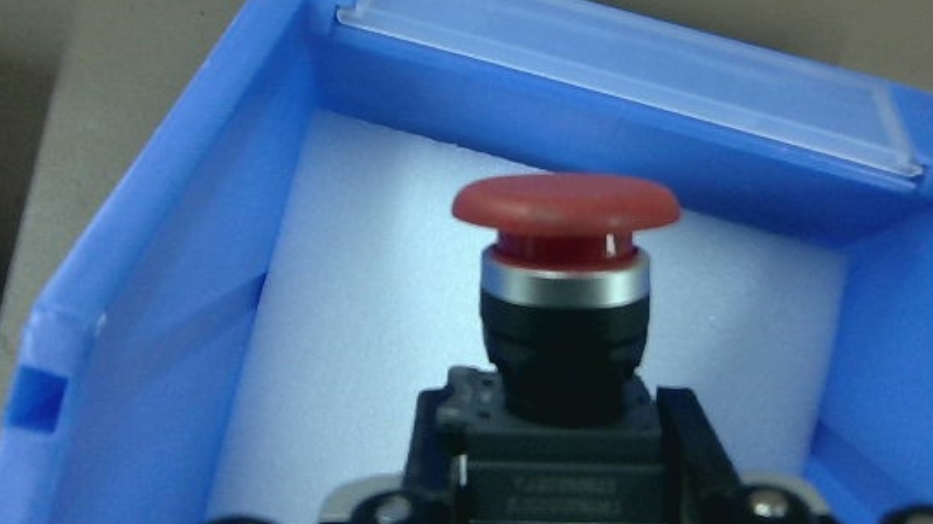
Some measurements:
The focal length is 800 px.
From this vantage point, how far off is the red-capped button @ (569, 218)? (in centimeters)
13.6 centimeters.

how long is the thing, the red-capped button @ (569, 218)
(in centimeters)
3.7 centimeters.

